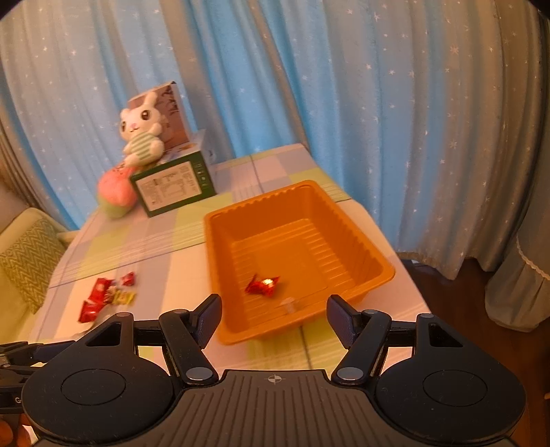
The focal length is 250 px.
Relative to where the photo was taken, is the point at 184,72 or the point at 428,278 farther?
the point at 428,278

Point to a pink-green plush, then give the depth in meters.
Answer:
(115, 194), 0.619 meters

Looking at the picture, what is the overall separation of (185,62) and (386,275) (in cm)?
78.9

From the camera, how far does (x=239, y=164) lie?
0.77 metres

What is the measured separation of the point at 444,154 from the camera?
2.619ft

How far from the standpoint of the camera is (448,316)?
3.165ft

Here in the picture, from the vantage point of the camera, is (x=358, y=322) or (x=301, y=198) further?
(x=301, y=198)

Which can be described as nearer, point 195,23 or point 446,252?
point 195,23

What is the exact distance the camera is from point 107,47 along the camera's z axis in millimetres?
619

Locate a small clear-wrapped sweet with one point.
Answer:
[289, 304]

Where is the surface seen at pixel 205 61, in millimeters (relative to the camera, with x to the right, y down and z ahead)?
(-216, -554, 649)

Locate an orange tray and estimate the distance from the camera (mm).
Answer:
(385, 275), 271 mm

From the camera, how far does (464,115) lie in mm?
658

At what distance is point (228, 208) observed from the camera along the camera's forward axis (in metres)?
0.46

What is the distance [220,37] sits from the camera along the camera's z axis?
63.3 centimetres

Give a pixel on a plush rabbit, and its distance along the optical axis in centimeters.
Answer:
[141, 132], 54.0 centimeters

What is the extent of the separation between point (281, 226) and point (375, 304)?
0.23 meters

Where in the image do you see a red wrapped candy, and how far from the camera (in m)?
(263, 285), 0.363 m

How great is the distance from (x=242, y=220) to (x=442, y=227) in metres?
0.98

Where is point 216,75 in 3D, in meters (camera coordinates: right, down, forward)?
(-0.185, -0.523, 0.698)

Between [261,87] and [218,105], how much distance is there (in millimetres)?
156

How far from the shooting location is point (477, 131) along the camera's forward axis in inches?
25.62

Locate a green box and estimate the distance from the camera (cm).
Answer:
[172, 187], 60.0 cm
